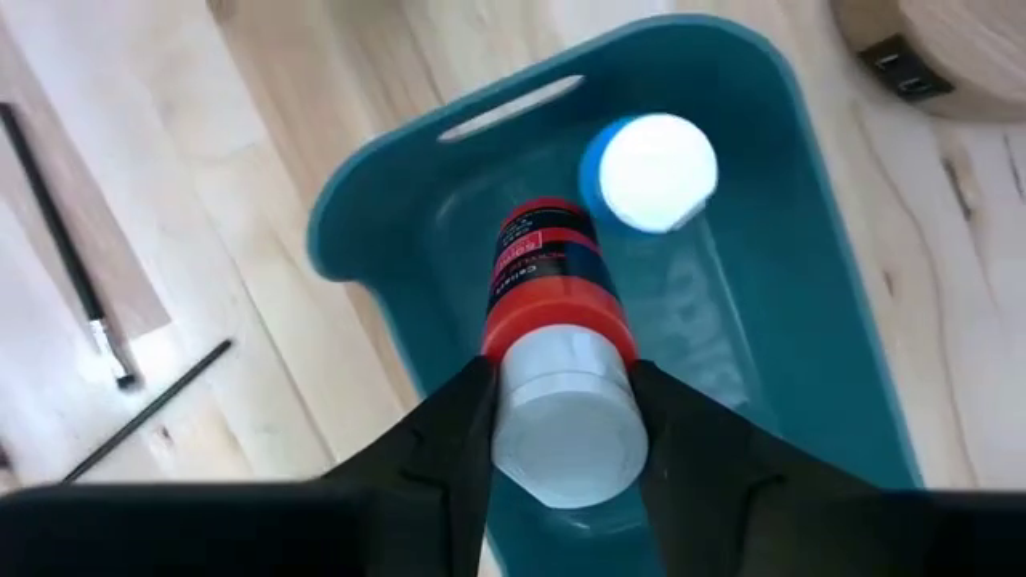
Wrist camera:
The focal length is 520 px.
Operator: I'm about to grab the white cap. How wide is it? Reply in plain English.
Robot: Approximately 2.5cm.
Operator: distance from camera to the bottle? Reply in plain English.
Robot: Somewhere near 10.6cm.
